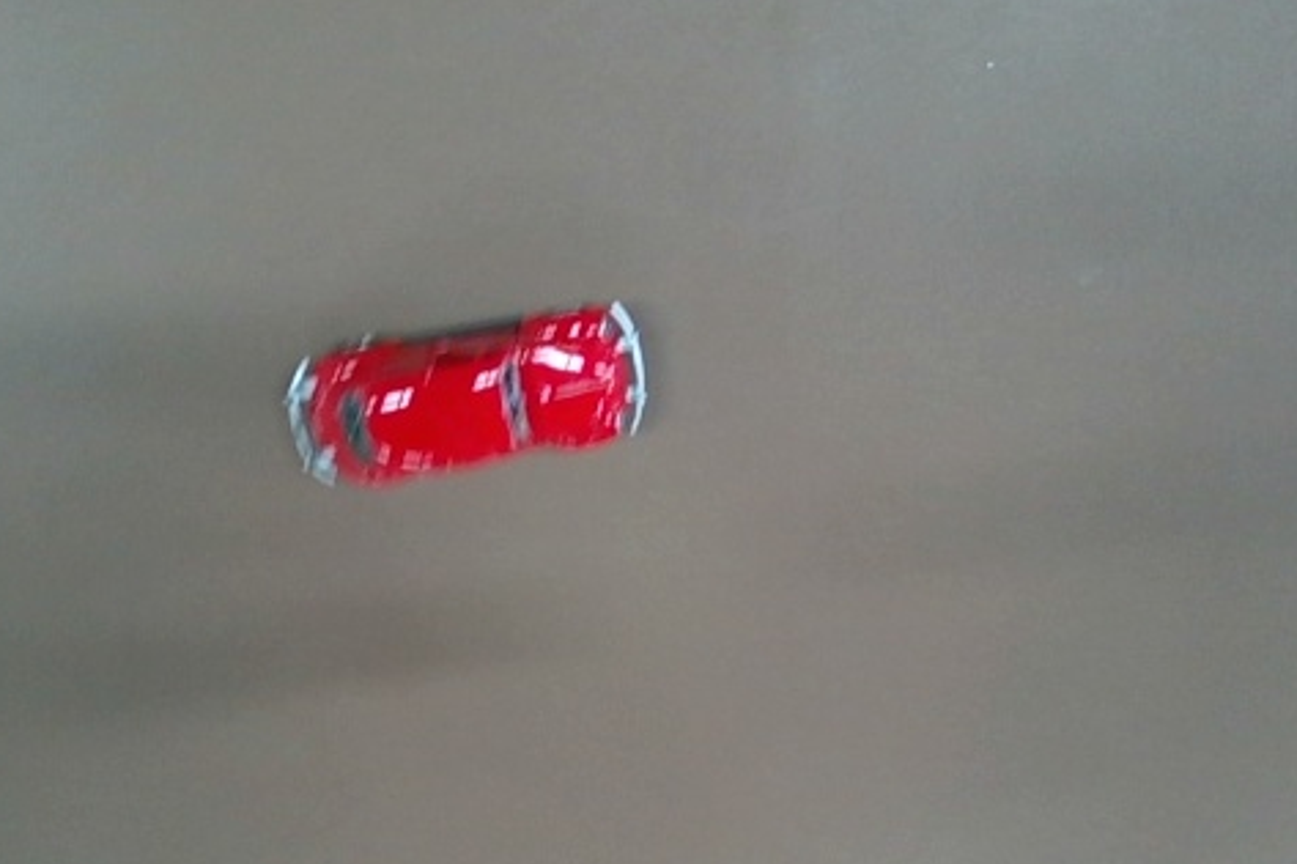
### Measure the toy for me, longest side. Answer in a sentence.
The longest visible dimension of the toy is 12.3cm.

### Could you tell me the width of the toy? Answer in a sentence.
Width-wise, the toy comes in at 4.5cm.

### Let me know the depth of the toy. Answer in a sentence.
The toy appears at a camera distance of 34.3cm.

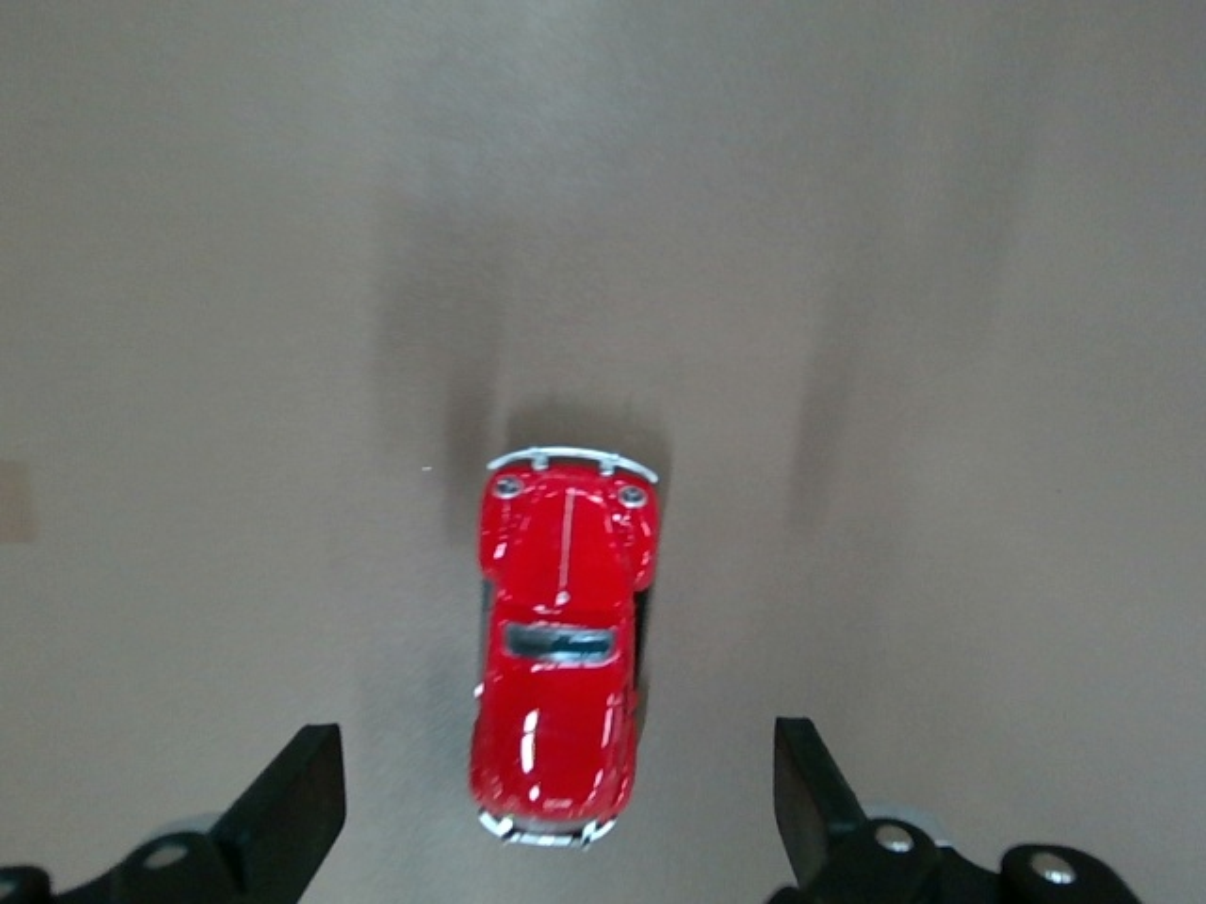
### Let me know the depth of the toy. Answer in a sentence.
The toy appears at a camera distance of 17.7cm.

